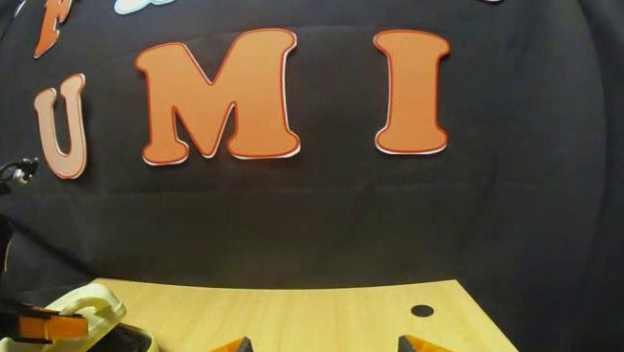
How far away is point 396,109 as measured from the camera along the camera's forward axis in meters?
0.605

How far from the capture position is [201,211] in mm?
647

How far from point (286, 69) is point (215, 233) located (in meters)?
0.417

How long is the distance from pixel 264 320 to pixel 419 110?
0.608 meters

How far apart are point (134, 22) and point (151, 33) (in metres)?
0.068

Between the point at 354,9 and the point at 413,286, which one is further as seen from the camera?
the point at 413,286

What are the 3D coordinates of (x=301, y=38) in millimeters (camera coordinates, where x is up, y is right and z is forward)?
(310, -19, 570)

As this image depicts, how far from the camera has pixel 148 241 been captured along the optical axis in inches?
26.18

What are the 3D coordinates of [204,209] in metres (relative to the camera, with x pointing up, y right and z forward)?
(-0.073, -0.231, 0.645)

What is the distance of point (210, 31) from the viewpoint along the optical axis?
22.03 inches

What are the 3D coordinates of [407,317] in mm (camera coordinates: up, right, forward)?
(-344, 216, 609)

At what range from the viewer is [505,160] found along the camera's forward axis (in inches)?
24.83

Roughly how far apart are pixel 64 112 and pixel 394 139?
779mm

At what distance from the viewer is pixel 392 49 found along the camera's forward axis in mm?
577

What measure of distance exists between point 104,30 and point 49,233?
0.636 metres

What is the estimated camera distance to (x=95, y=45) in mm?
554

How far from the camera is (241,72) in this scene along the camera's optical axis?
1.894ft

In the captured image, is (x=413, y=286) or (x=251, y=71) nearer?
(x=251, y=71)

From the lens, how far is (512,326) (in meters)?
0.728

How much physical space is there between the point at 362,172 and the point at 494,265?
457mm
